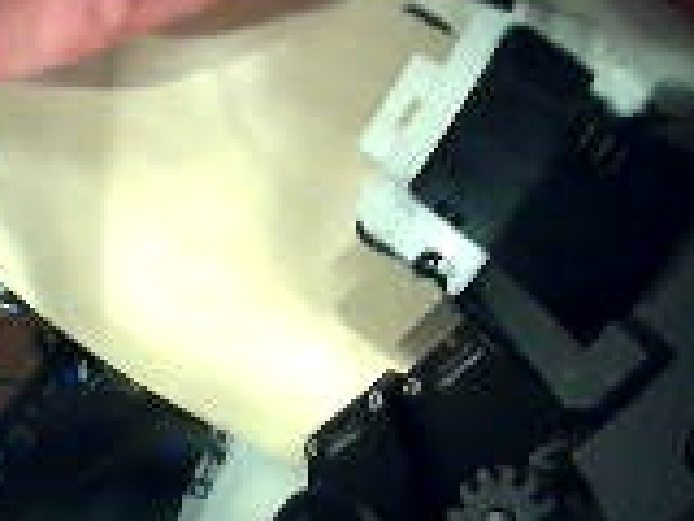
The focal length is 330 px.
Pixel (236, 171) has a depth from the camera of 7.9cm.
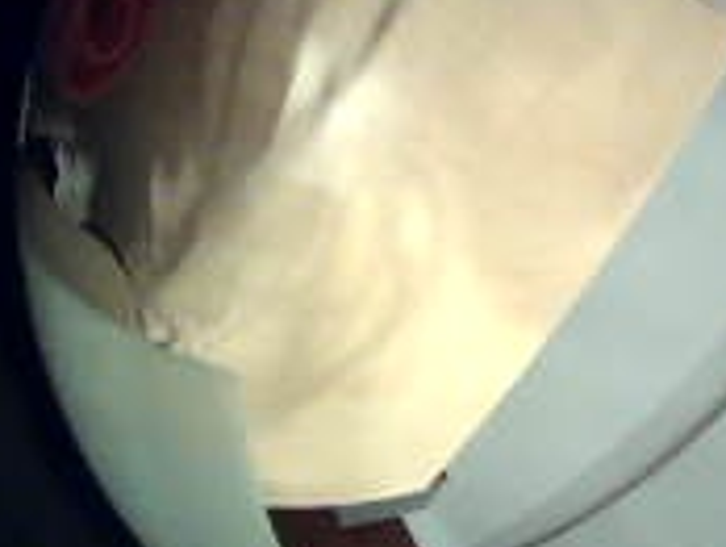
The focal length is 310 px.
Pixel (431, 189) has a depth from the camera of 11.8cm.
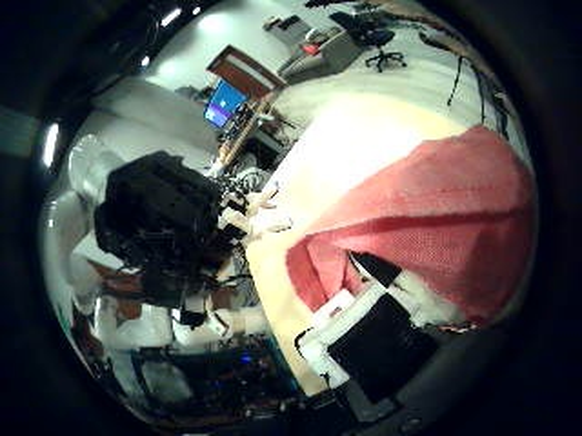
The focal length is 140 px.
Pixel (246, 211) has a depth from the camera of 17.7cm.
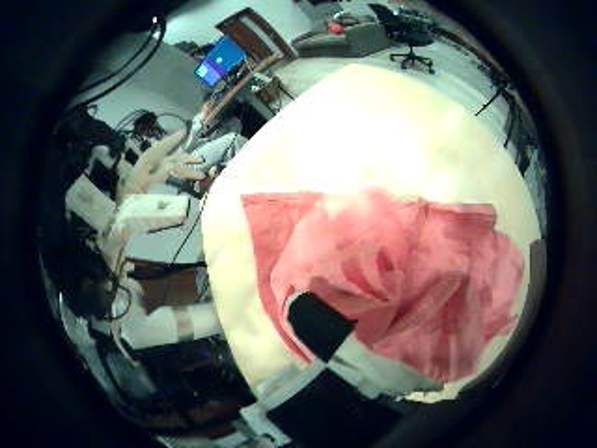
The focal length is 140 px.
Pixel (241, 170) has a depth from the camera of 38.3cm.
